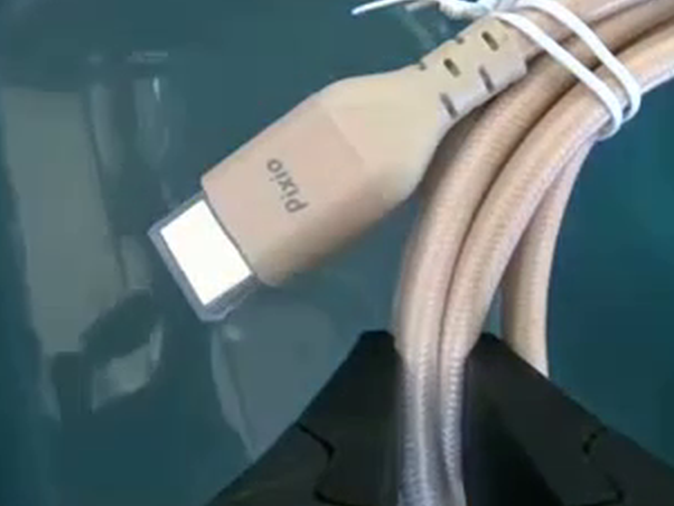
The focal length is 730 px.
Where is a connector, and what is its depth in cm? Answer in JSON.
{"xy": [328, 169], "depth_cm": 9.8}
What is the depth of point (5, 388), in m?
0.167
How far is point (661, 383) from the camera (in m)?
0.201
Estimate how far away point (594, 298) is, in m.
0.211
